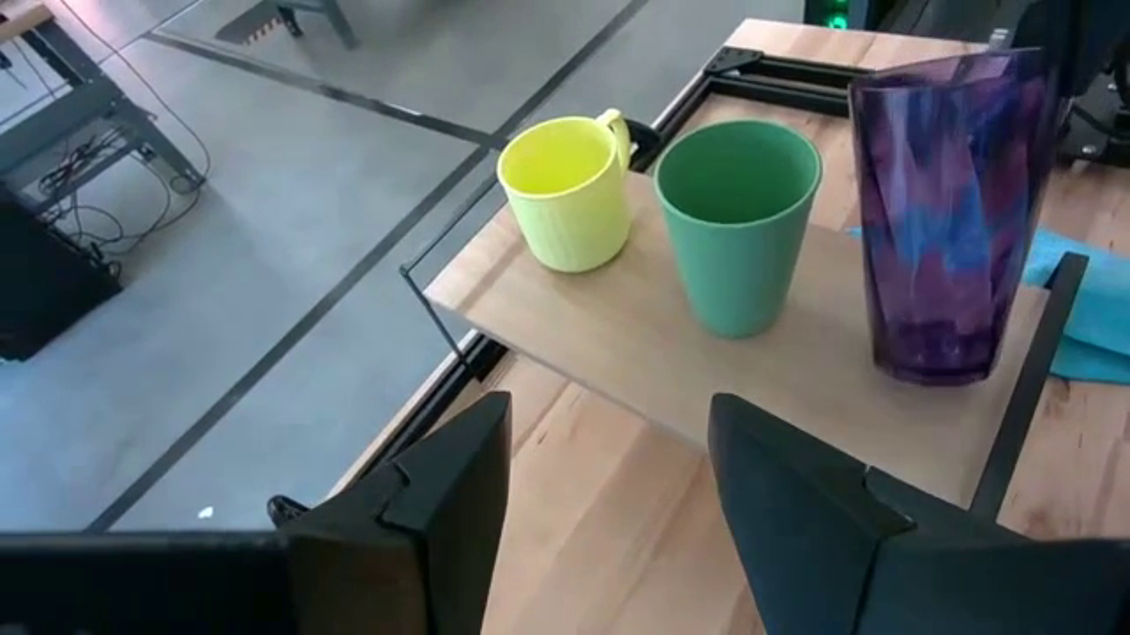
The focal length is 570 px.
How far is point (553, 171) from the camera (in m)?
0.44
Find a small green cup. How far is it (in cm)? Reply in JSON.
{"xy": [738, 168], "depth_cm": 34.2}
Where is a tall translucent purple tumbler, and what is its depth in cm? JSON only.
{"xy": [956, 115], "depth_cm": 23.1}
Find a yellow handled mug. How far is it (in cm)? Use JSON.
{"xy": [562, 164], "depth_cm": 44.0}
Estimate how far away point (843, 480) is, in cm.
7.1
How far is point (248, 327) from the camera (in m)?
2.07
